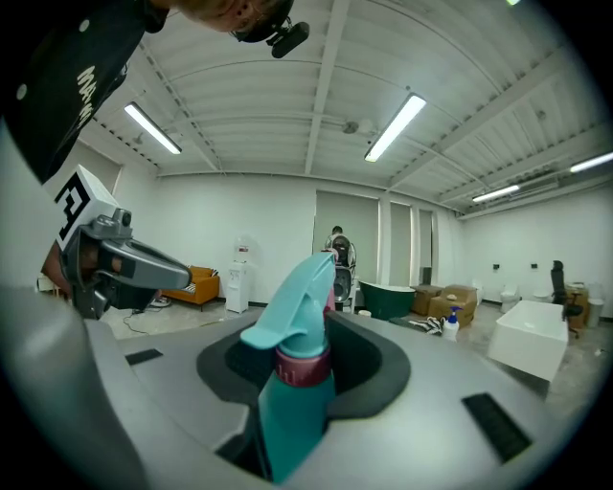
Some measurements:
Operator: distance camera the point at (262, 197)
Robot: 2.81 metres
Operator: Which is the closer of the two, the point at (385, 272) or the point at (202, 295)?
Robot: The point at (202, 295)
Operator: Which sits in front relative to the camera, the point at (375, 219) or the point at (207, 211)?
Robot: The point at (207, 211)
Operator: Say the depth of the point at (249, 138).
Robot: 1.97 metres
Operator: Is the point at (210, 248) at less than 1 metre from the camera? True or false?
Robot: False
